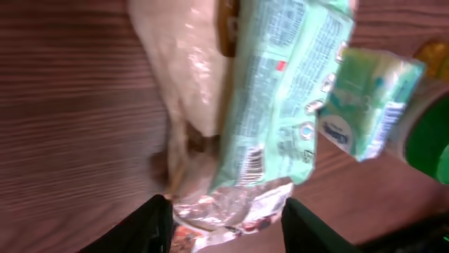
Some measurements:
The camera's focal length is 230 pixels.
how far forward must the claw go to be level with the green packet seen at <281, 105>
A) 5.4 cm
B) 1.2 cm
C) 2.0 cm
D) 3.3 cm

A

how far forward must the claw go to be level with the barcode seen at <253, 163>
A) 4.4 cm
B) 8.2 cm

A

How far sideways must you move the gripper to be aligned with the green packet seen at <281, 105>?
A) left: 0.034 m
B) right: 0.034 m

B

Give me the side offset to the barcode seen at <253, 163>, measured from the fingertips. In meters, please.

Right: 0.018 m.

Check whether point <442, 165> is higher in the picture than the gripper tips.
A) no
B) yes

B

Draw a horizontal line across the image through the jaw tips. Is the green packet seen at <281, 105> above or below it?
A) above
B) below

A

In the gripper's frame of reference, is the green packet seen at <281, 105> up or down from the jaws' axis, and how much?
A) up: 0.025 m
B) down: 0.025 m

A

